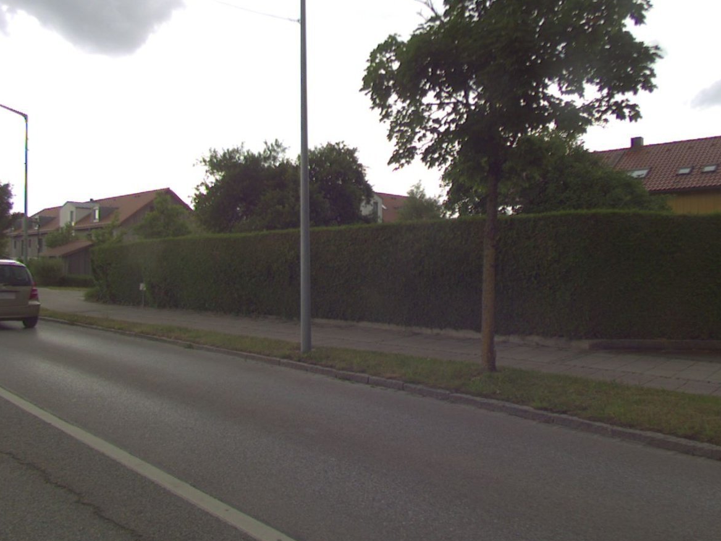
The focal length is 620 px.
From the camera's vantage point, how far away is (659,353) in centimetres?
974

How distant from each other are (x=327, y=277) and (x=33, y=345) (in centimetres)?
595

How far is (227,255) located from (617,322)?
9.20 metres

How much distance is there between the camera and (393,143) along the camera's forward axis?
761cm

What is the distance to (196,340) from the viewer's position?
11342 millimetres

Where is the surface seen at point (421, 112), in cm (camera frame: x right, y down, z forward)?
(80, -207, 827)

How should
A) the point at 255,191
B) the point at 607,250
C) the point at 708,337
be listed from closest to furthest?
1. the point at 607,250
2. the point at 708,337
3. the point at 255,191

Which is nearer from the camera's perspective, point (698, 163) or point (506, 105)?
point (506, 105)

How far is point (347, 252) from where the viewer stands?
13.1 metres

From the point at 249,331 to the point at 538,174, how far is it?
719 cm

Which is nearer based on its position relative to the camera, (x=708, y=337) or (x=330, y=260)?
(x=708, y=337)

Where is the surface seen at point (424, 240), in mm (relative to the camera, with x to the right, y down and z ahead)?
(1202, -574, 11913)

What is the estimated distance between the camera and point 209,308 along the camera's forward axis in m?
16.8

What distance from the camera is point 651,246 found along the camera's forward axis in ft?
33.1

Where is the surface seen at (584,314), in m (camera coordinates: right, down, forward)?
(3.59, 0.68, 10.19)

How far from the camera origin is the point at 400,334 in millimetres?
12350

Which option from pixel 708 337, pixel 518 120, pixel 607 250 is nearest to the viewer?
pixel 518 120

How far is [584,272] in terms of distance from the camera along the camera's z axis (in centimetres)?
1012

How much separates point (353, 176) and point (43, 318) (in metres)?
14.9

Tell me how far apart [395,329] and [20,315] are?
7770 mm

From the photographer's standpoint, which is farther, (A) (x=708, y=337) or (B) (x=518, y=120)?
(A) (x=708, y=337)

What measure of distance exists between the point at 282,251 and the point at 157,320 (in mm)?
4027

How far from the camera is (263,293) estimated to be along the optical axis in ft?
49.1
